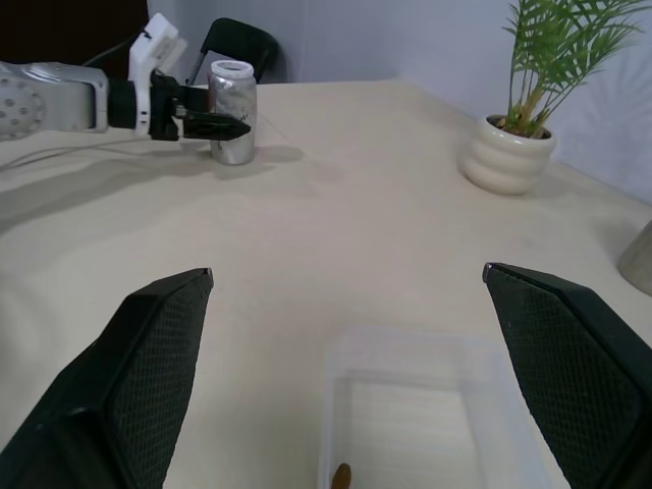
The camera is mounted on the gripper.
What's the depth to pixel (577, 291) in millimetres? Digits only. 75
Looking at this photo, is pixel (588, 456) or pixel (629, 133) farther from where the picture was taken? pixel (629, 133)
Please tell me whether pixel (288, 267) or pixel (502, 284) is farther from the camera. pixel (288, 267)
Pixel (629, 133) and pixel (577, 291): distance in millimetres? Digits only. 635
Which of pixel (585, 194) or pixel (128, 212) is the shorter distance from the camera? pixel (128, 212)
